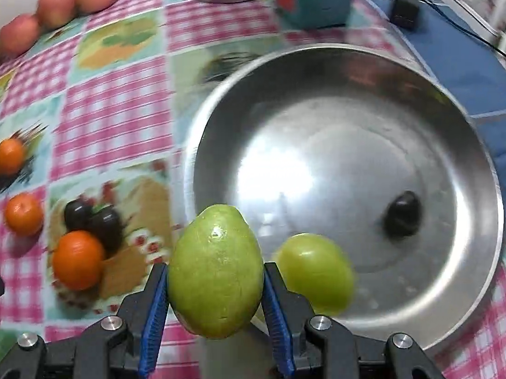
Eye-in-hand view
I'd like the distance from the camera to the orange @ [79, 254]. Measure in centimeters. 16 centimeters
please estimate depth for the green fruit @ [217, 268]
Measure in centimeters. 10 centimeters
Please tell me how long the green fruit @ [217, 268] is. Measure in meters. 0.05 meters
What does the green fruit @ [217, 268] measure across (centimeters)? 4 centimeters
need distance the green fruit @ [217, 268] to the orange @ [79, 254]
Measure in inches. 4 inches
